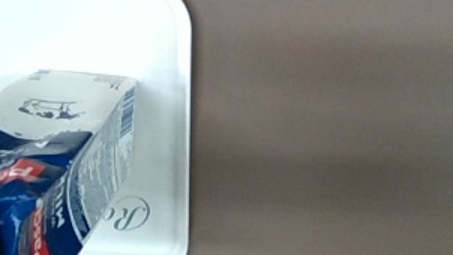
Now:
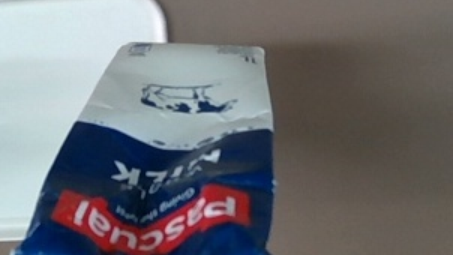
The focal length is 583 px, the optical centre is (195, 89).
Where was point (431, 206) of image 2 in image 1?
out of view
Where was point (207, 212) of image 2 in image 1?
moved
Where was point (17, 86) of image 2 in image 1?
[0, 86]
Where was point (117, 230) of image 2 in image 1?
moved
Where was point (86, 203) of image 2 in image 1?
moved
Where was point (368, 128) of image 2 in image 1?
[427, 178]
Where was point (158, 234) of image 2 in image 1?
moved
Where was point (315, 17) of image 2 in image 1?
[379, 36]
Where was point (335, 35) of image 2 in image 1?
[401, 61]
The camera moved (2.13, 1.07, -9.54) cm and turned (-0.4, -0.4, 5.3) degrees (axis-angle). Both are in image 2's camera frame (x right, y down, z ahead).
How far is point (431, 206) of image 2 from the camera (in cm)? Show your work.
In image 1: out of view, so can't triangulate
Depth by eye: about 51.2 cm
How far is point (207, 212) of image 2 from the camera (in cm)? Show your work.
In image 1: it moved, so can't triangulate
Depth by eye: about 15.1 cm
